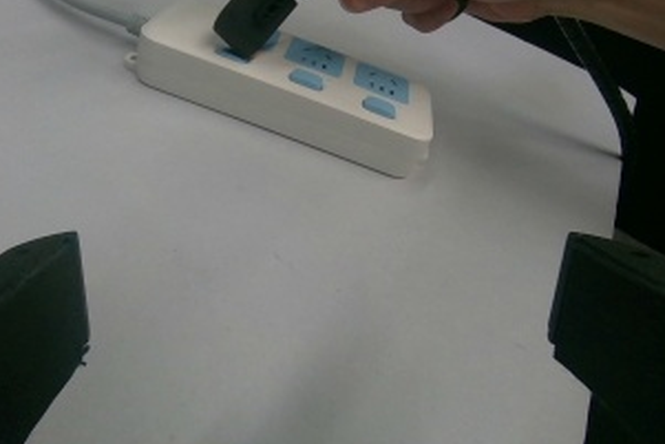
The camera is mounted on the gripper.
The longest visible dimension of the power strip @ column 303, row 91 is 16.2 centimeters.
